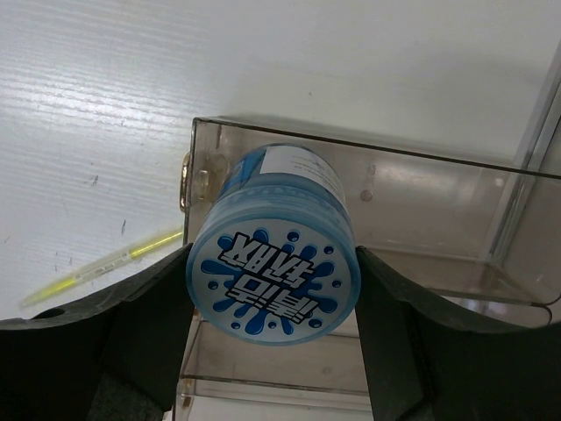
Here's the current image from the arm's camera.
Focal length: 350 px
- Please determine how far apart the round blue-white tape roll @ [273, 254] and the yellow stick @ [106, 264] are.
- roughly 194 millimetres
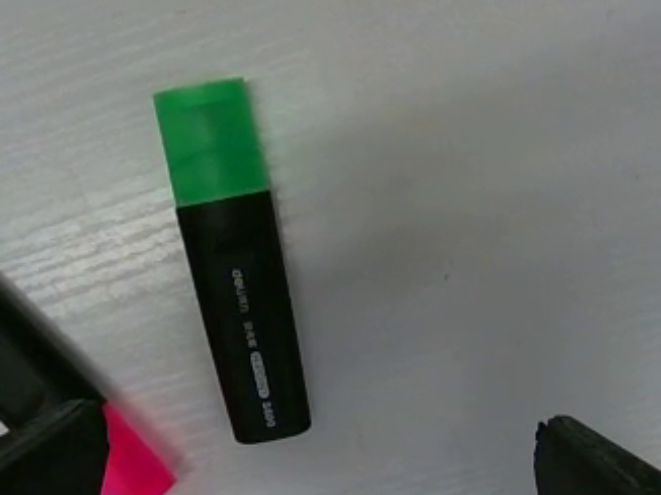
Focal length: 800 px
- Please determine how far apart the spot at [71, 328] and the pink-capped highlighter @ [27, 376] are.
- roughly 20 millimetres
